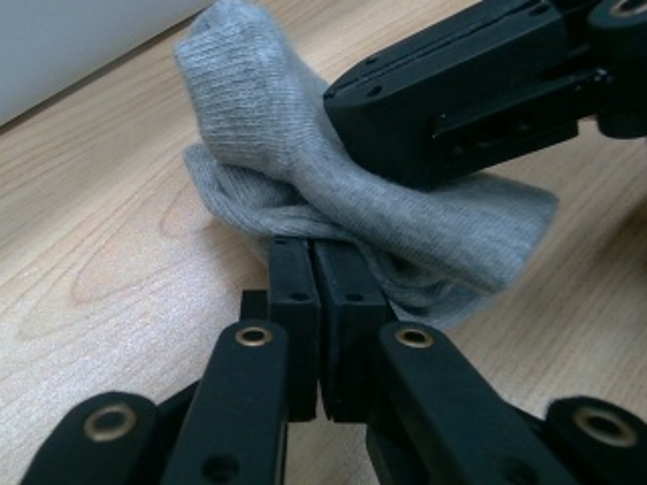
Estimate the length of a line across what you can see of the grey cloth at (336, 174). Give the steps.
Real size ≈ 6.6 cm
Edge pixels: (184, 76), (507, 285)
Size in the image = √((507 − 184)² + (285 − 76)²) = 385 px
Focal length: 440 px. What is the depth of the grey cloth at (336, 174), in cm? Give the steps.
Distance from the camera = focal length × real size ÷ size in the image = 440 × 6.6 ÷ 385 = 7.5 cm
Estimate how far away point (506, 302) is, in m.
0.115
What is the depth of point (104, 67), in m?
0.164
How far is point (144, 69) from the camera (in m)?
0.164
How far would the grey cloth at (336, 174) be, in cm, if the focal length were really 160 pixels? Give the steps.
Distance from the camera = focal length × real size ÷ size in the image = 160 × 6.6 ÷ 385 = 2.7 cm
